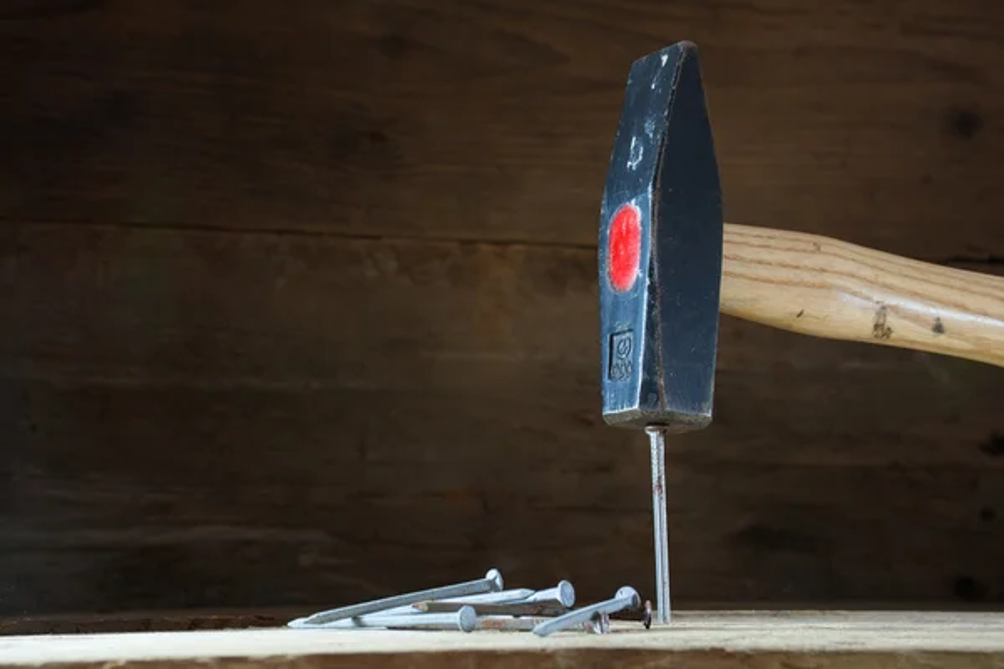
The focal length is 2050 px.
What's the depth of the hammer head at [660, 250] in this frame? Use cm. Roughly is fine.
56

Tell me the actual length of the hammer head at [660, 250]. Use cm. Roughly is fine.
10

How far away from the viewer does the red dot on hammer at [624, 246] sit? Use cm. Roughly is fine.
57

How far from the camera would you say the nail at [405, 601] is? Use cm. Roughly is fine.
56

Estimate the true distance between the hammer head at [660, 250] and the nail at [405, 601]. Use cm. Roughly is fine.
12

What length does the nail at [405, 601] have? Use cm. Roughly is fine.
6

